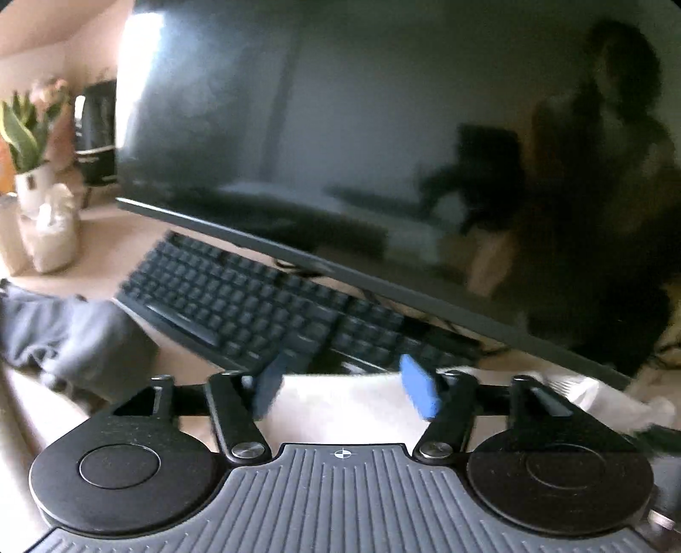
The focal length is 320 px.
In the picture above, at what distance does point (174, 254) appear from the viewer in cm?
38.5

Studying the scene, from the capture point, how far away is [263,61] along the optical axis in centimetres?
23.8

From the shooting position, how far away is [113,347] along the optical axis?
0.26 meters

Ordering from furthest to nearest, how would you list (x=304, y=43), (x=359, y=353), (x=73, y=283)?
(x=73, y=283) > (x=359, y=353) > (x=304, y=43)

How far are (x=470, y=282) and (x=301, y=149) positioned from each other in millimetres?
192

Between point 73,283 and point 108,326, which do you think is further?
point 73,283

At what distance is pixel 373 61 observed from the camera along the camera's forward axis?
209 mm

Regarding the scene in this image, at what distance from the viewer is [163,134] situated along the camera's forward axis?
1.051ft

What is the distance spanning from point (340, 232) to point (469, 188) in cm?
12.5

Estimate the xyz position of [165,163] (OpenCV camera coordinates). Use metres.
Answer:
(-0.214, -0.151, 0.340)

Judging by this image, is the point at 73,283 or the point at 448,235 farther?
the point at 73,283

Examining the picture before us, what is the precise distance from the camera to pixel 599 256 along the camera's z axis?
0.20 meters

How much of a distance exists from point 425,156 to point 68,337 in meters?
0.41

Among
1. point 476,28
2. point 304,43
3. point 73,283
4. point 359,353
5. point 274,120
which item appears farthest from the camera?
point 73,283

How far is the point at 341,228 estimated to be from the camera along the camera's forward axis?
0.30 meters

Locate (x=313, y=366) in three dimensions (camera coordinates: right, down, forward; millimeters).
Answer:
(-22, 78, 299)

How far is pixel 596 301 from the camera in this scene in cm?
21.5

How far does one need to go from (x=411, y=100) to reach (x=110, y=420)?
262mm

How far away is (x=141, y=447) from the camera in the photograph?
0.05m

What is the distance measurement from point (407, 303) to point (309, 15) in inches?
11.15

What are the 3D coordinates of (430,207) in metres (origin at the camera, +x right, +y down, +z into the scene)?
(0.077, -0.063, 0.253)

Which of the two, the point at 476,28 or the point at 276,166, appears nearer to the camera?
the point at 476,28

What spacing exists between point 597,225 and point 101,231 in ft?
2.49
